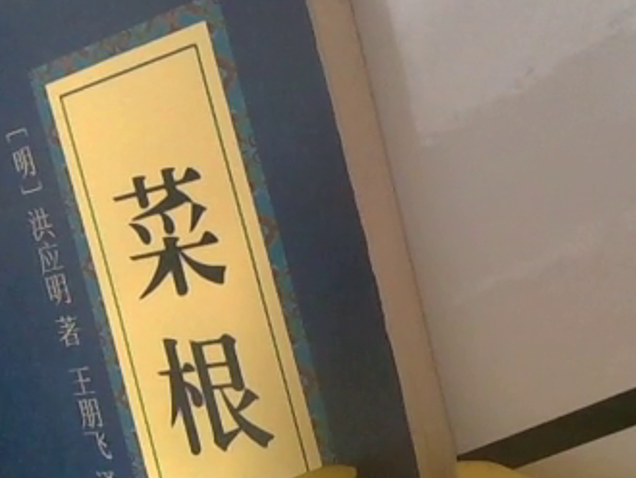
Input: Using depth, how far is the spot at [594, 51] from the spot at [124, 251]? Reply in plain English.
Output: That's roughly 6.6 centimeters.
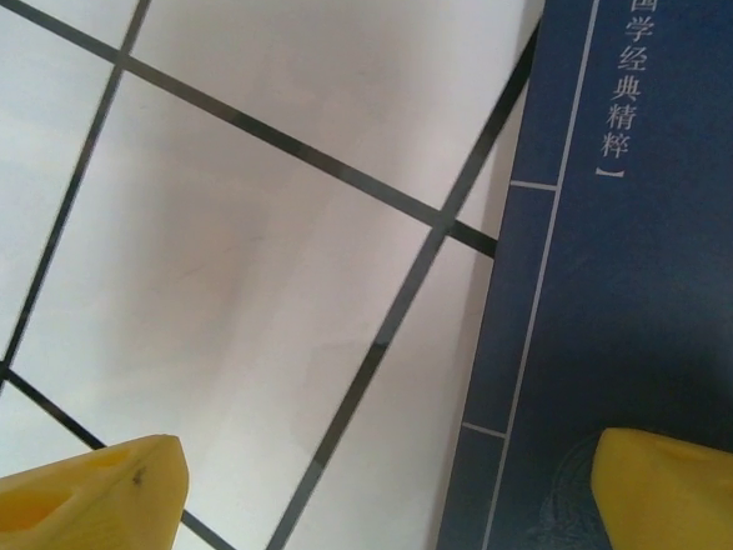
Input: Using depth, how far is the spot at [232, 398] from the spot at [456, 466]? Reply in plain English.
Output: That's roughly 5.9 centimeters.
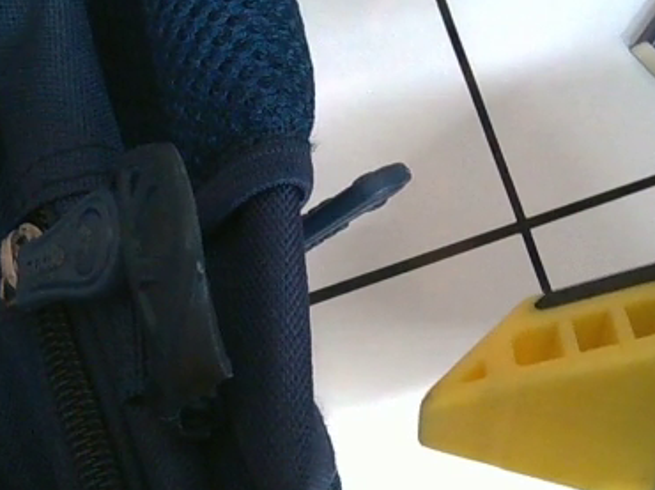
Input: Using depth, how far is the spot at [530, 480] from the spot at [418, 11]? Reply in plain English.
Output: That's roughly 16.5 centimeters.
